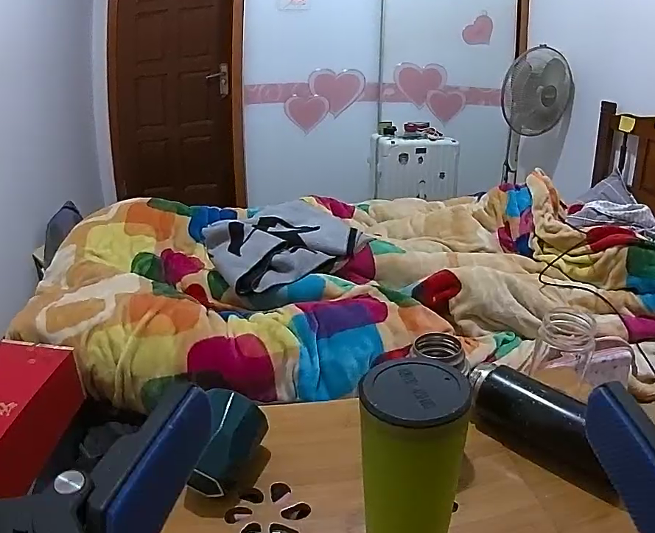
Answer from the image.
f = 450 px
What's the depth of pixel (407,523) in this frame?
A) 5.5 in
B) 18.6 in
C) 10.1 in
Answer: C
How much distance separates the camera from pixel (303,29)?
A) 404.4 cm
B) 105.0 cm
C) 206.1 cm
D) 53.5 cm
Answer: C
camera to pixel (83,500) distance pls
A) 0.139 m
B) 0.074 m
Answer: B
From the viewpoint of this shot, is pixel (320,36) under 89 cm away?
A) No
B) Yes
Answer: A
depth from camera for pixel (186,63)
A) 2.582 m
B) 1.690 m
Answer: A
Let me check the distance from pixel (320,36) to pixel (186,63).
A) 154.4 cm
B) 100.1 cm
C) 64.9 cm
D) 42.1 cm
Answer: B
